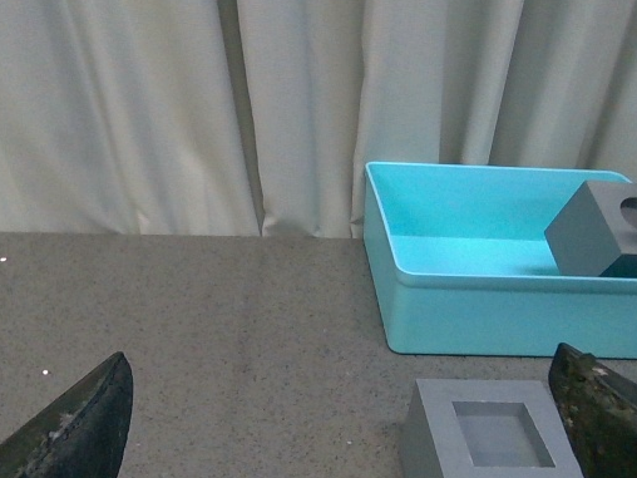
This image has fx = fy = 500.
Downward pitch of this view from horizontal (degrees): 30 deg
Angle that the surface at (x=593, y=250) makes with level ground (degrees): 85 deg
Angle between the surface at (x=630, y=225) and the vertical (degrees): 73 deg
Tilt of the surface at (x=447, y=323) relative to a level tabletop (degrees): 84 deg
